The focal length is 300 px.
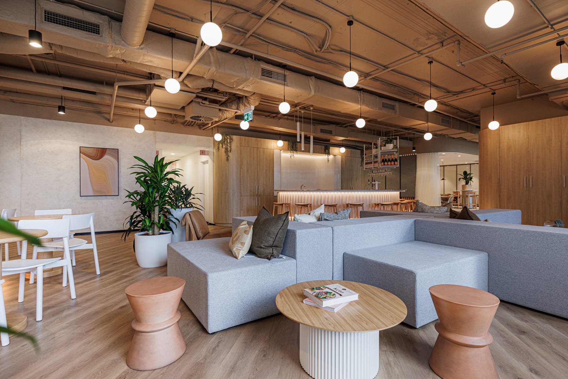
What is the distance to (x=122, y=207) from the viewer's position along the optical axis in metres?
8.27

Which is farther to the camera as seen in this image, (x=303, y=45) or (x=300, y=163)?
(x=300, y=163)

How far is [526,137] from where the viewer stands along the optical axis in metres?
6.95

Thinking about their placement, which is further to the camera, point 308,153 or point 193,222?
point 308,153

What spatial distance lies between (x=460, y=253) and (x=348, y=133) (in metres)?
8.65

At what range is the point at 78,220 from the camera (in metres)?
3.62

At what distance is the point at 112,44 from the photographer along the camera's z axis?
12.9ft

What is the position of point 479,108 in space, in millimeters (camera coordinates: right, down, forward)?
(5497, -2269, 8335)

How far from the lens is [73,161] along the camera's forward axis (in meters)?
7.68

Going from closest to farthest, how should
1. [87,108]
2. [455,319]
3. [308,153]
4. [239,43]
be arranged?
[455,319], [239,43], [87,108], [308,153]

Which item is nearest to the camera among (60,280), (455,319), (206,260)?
(455,319)

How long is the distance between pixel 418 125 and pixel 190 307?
347 inches

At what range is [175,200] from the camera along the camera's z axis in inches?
202

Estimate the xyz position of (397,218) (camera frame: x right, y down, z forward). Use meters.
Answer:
(1.50, 0.38, 3.95)

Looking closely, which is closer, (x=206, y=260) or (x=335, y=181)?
(x=206, y=260)

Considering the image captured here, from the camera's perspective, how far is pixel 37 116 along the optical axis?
7371 millimetres

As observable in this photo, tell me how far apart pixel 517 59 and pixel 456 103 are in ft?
11.8

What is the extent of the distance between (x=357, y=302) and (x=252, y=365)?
855mm

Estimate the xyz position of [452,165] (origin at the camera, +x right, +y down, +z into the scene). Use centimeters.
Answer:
(974, -137, 1717)

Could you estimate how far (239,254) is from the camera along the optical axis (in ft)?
9.45

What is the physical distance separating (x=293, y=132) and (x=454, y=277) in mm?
8040

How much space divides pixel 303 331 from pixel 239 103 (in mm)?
6087

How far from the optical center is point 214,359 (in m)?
2.16
